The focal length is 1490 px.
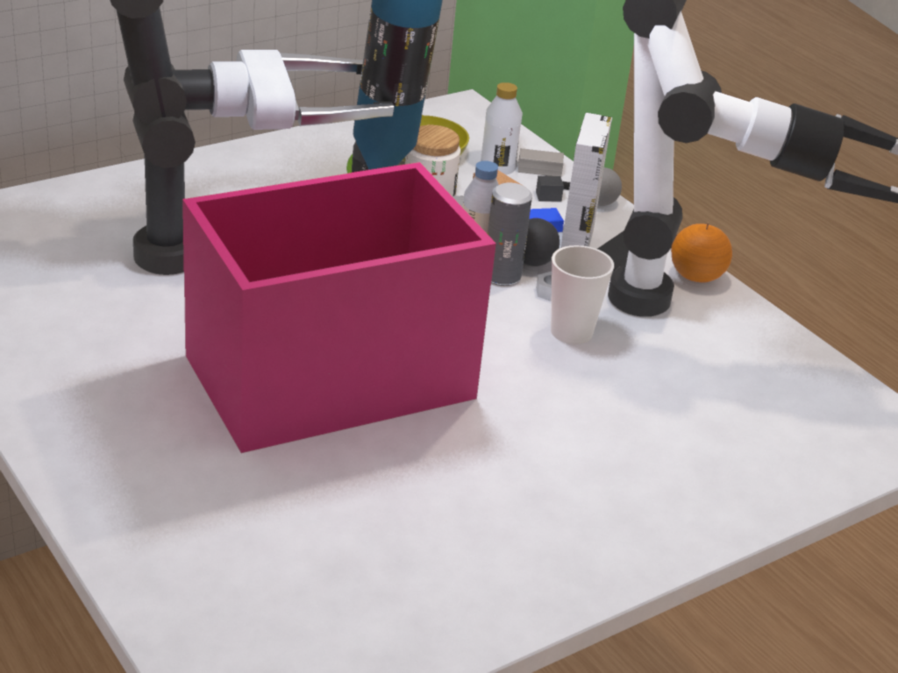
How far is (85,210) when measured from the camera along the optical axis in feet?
6.823

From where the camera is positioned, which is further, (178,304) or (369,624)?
(178,304)

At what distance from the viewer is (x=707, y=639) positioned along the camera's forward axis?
257.8 centimetres

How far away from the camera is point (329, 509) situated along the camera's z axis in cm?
161.2

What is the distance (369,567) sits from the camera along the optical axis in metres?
1.544

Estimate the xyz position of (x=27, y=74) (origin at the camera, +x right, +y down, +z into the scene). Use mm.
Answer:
(-604, -376, 2135)

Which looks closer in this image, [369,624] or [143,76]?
[369,624]

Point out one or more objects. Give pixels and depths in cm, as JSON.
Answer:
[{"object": "can", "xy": [509, 230], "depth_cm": 196.0}, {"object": "bottle", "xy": [395, 77], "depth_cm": 189.9}]

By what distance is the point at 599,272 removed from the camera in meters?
1.908

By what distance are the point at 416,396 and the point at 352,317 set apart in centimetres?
15.8

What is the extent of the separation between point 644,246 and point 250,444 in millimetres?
588

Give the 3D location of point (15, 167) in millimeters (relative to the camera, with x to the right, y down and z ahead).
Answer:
(-642, -250, 2202)

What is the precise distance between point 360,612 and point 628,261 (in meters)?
0.693

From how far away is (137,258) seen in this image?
6.440 ft

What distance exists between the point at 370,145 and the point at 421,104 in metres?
0.087

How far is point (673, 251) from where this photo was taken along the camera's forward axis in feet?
6.715

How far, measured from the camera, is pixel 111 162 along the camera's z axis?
2291 mm

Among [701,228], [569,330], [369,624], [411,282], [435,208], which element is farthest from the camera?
[701,228]
